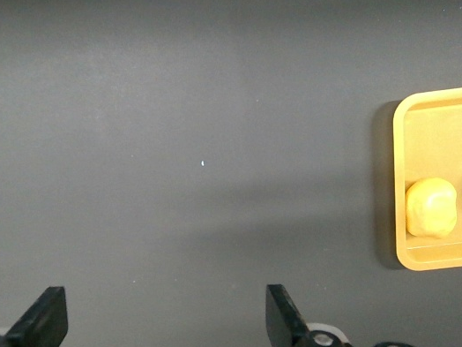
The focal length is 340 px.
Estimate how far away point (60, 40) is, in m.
0.49
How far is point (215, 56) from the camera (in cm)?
49.7
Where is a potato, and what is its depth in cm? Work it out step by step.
Pixel: (431, 208)
Endpoints: (431, 177), (431, 237)
Apparent span = 237 - 177 = 60 px
True span: about 8.4 cm
Depth = focal length * true span / apparent span = 340 * 8.4 / 60 = 47.6 cm
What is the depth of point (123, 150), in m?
0.52
